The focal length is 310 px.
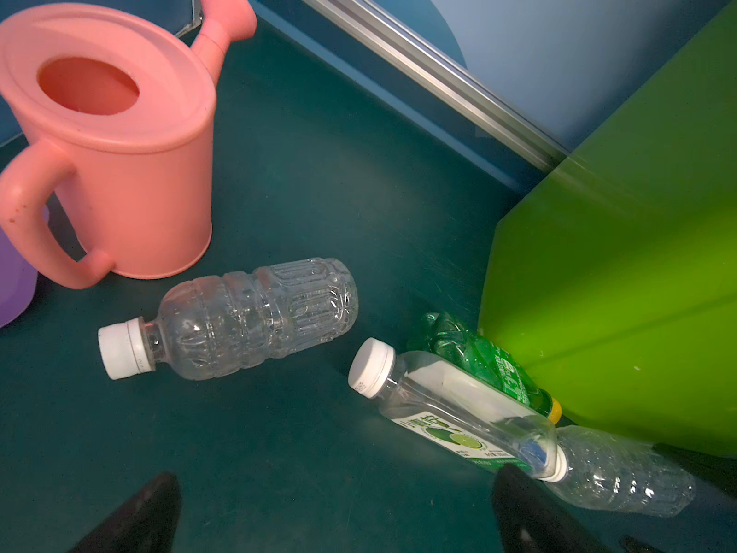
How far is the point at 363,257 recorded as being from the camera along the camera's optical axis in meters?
0.319

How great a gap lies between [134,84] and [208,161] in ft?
0.157

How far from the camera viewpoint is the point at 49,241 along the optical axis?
0.455 ft

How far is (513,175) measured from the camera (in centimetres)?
50.1

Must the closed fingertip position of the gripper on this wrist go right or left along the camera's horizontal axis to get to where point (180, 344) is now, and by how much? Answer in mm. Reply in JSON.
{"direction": "left", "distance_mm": 97}

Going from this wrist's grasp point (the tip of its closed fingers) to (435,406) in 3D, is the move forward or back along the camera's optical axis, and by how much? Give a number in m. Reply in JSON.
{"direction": "forward", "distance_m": 0.123}

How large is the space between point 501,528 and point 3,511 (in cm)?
23.8

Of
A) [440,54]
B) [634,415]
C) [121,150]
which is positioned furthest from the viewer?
[440,54]

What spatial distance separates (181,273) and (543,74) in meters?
0.456

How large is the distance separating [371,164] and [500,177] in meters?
0.226

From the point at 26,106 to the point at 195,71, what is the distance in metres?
0.078

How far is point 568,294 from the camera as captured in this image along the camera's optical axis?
10.35 inches

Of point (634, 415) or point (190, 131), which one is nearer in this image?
point (190, 131)

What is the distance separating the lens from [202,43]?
0.683ft

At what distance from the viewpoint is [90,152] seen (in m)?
0.132

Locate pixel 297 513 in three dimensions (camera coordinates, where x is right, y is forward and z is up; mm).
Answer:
(-48, 193, -149)

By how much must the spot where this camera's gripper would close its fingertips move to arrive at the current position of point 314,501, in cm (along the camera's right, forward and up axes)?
(-2.6, 11.2, -8.8)

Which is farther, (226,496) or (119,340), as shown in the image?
(226,496)

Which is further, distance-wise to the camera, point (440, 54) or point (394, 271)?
point (440, 54)

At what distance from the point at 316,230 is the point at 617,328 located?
254 mm

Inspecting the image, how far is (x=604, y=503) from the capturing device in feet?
0.848

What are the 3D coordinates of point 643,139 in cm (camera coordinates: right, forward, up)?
(22.0, 28.9, 10.2)

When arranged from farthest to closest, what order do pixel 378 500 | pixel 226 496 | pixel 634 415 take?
pixel 634 415
pixel 378 500
pixel 226 496

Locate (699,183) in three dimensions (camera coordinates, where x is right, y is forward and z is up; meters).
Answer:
(0.200, 0.220, 0.052)

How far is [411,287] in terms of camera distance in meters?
0.330

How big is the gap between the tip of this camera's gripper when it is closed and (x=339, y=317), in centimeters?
13.2

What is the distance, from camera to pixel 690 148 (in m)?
0.242
